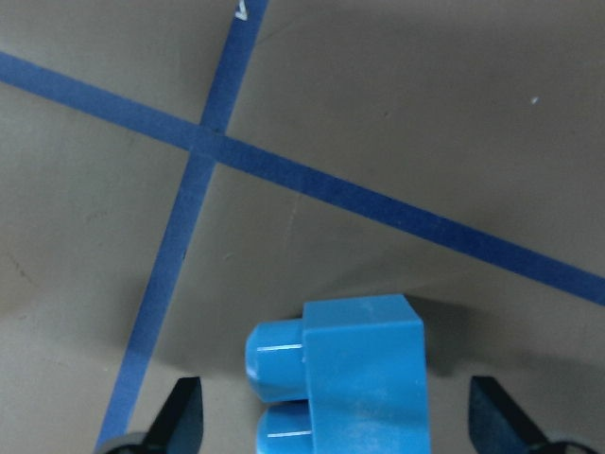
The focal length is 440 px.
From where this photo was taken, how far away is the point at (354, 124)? The point at (354, 124) lies at roughly 0.159 meters from the camera.
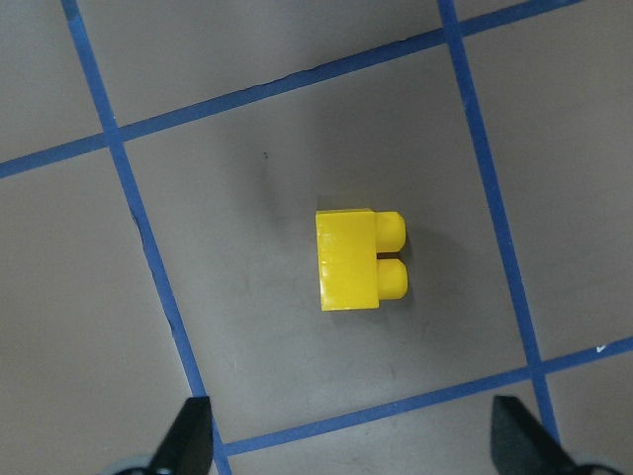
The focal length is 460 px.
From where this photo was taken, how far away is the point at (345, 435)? The point at (345, 435) lies at roughly 0.342 meters from the camera.
